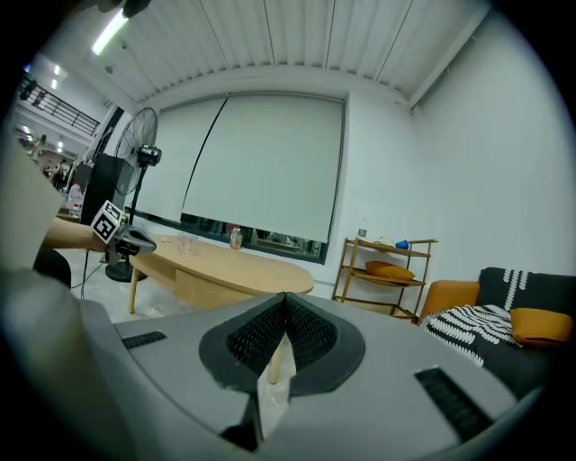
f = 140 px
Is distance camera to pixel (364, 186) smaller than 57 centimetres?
no
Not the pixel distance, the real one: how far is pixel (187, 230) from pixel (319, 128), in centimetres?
Straight line: 206.5 centimetres.
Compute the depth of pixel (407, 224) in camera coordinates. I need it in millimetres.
Approximately 1083 millimetres.
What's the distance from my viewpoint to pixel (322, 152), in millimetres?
Maybe 1395 millimetres.
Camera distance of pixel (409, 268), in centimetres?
That's 100.2 centimetres.
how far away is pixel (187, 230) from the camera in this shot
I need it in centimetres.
Somewhere near 148.2 centimetres.
